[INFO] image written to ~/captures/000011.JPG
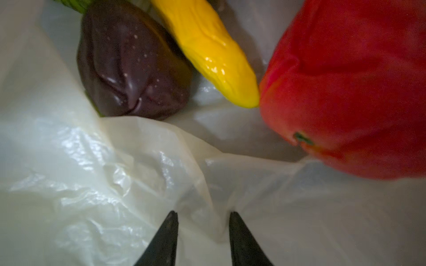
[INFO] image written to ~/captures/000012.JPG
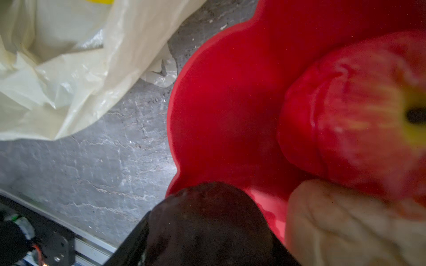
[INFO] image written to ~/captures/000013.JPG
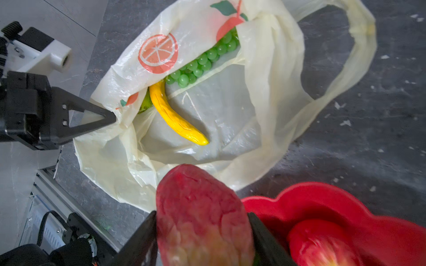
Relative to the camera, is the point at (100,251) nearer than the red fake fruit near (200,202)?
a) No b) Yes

a)

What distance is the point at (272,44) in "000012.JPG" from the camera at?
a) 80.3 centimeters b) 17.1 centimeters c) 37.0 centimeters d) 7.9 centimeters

d)

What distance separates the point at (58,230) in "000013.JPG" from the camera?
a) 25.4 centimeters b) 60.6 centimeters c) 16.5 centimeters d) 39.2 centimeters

d)

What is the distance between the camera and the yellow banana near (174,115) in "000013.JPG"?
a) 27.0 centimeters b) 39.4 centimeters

a)

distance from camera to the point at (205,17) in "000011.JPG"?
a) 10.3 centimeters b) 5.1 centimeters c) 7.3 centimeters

c)

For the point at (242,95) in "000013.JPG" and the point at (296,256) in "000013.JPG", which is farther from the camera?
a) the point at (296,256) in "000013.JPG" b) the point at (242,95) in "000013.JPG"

b)

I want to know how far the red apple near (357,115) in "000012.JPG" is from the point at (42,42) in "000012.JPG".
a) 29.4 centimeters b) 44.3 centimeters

a)

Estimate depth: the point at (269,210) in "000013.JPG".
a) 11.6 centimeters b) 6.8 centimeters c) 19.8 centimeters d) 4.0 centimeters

c)

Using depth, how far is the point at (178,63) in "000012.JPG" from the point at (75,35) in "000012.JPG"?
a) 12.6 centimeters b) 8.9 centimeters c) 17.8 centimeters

a)

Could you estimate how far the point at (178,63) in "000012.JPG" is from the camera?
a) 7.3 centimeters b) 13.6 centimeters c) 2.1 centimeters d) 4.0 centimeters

b)

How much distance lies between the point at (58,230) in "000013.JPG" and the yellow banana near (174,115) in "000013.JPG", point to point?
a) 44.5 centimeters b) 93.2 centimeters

a)

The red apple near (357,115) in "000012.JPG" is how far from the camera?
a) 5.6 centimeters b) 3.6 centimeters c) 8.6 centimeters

a)

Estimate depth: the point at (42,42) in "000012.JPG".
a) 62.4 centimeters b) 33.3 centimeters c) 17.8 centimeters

c)

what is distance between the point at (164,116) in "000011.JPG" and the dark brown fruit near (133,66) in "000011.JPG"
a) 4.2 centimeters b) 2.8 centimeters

b)

